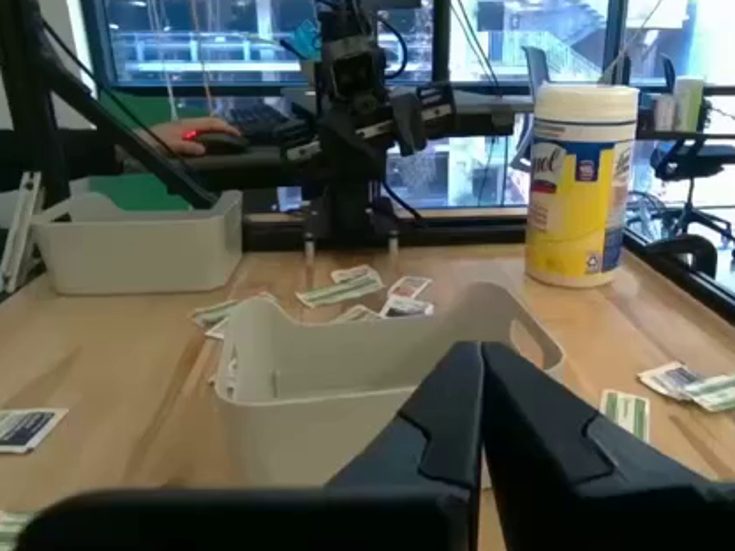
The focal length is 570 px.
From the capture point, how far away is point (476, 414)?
0.07 m

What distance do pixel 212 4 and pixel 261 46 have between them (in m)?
0.32

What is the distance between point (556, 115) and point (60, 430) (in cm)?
49.5

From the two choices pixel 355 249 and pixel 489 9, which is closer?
pixel 355 249

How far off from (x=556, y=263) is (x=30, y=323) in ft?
1.66

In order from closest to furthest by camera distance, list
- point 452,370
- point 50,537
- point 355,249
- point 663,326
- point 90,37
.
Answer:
point 50,537 → point 452,370 → point 663,326 → point 355,249 → point 90,37

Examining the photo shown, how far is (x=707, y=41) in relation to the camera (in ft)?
10.72

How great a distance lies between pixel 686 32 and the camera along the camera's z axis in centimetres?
325.1

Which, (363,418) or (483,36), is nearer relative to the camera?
(363,418)

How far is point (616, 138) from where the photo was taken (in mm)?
547

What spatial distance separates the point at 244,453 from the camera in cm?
30.8

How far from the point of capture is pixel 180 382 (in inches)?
17.50

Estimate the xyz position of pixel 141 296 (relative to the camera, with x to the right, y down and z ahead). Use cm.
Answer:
(-22.1, 2.1, 59.6)

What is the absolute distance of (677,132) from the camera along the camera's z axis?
228.6 cm

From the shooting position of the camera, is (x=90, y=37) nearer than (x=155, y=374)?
No

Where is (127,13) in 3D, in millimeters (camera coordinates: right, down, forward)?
(-1245, -1378, 3109)

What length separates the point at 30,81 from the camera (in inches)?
27.18

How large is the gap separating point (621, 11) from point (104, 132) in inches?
132.26

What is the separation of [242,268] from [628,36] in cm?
338.3

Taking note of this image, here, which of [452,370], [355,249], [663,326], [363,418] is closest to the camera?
[452,370]

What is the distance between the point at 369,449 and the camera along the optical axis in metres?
0.07

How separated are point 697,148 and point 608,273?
270.1 cm

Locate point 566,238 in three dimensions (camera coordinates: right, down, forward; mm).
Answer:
(212, -39, 588)
